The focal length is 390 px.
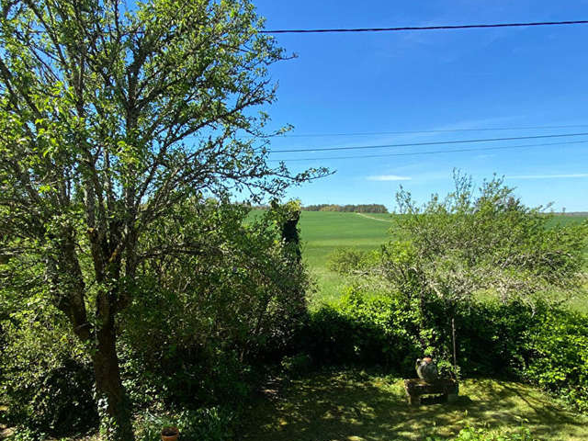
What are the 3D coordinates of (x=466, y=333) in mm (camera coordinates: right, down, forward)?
(4280, 2855, 9358)

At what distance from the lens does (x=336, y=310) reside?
10.3 m

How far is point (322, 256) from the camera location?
3229 centimetres

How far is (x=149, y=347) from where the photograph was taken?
6.56 metres

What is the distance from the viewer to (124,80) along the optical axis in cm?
556

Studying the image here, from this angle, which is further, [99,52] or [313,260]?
[313,260]

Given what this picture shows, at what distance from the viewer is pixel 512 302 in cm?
949

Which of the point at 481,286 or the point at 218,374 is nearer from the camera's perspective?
the point at 218,374

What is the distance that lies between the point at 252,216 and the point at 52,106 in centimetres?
359

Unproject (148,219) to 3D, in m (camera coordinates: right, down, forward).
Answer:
(-2.04, 0.02, 5.40)

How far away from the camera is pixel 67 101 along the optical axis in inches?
175

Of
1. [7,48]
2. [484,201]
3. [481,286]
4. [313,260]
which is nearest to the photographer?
[7,48]

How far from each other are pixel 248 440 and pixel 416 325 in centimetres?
520

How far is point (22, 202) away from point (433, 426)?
706 cm

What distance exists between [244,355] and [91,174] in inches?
226

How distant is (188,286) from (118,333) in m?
1.30

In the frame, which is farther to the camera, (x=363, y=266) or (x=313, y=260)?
(x=313, y=260)

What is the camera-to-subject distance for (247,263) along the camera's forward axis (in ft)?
19.4

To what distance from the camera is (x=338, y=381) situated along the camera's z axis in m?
8.83

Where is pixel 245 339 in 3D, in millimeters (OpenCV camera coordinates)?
(-1038, 2595, 8010)

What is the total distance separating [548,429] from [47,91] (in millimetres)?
9119

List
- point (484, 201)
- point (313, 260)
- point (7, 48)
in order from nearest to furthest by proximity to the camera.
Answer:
point (7, 48) < point (484, 201) < point (313, 260)

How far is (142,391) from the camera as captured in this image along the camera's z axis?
22.1 feet
